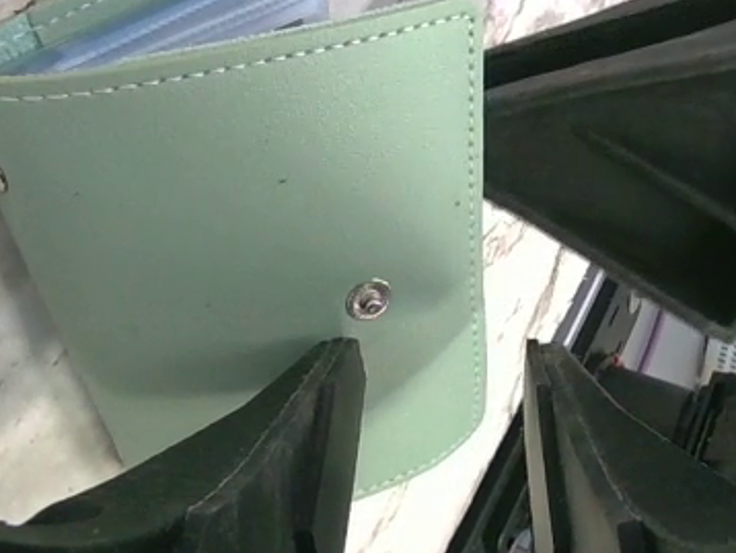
the depth at pixel <379, 453>?

Approx. 0.171 m

Which one is less deep in the scene, pixel <101, 447> or pixel <223, 134>?

Pixel <223, 134>

What distance separates the card holder at <206, 210> from the camera?

Approx. 0.125 m

Tell me the distance between the card holder at <206, 210> and pixel <379, 453>.

Approx. 0.071 m

Determine whether pixel <381, 432> is positioned at a distance of less than 0.084 m from the camera. True or false?

False

Where along the depth axis is pixel <175, 218>, counting from the camera?

Approx. 0.126 m

the depth at pixel <671, 153>?

Approx. 0.155 m

